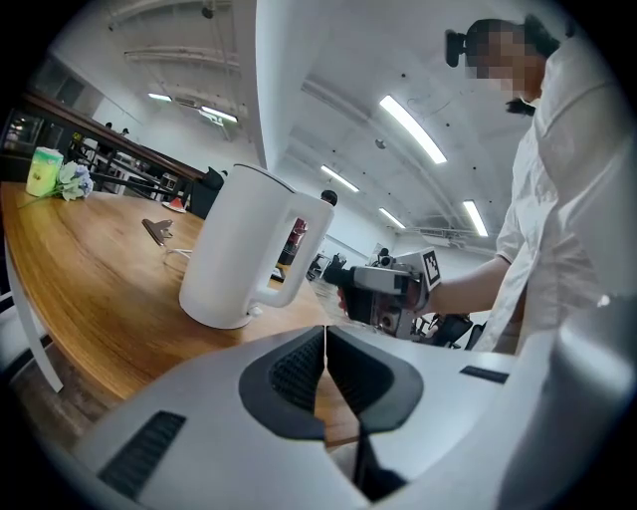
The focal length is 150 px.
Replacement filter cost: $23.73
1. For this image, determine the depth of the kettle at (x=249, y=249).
19 cm
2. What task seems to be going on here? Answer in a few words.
Handling tabletop items with hand-held grippers
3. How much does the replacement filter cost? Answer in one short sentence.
The replacement filter costs $23.73.
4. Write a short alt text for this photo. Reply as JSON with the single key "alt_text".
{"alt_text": "Fisheye view from a gripper facing a wooden table, with a person in a white shirt standing to the right."}
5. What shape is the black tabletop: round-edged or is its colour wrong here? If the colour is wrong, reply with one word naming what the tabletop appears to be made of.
Wood
